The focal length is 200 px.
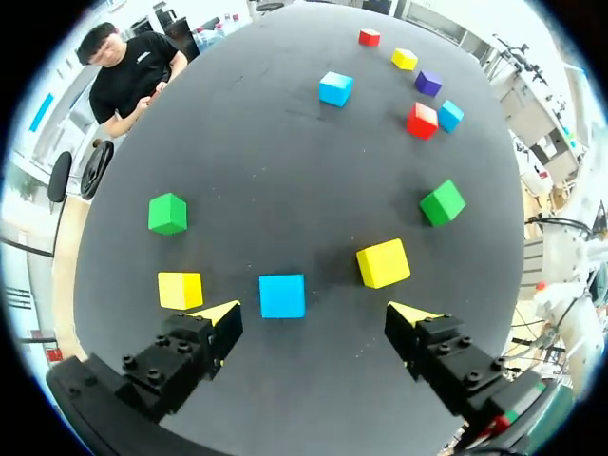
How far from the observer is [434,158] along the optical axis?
19.3 cm

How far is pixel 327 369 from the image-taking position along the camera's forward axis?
0.480ft

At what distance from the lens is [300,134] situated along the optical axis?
0.195m

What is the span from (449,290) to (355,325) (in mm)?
104

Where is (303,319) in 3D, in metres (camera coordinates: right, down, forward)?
(-0.008, 0.074, 0.157)

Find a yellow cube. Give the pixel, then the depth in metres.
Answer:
(180, 290), 0.130 metres

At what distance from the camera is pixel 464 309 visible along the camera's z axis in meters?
0.156

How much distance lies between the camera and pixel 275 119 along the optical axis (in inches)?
7.86

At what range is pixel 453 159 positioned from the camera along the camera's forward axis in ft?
0.637

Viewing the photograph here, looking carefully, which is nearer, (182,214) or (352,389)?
(352,389)

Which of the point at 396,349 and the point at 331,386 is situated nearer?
the point at 396,349

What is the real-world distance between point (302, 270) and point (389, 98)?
0.808 feet

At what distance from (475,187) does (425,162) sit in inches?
3.24

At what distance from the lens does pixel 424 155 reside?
19.3 cm

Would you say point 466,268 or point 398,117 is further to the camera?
point 398,117

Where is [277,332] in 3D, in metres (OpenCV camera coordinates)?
(-0.030, 0.086, 0.154)

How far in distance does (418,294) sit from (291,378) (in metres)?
0.139

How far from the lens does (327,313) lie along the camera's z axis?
158mm
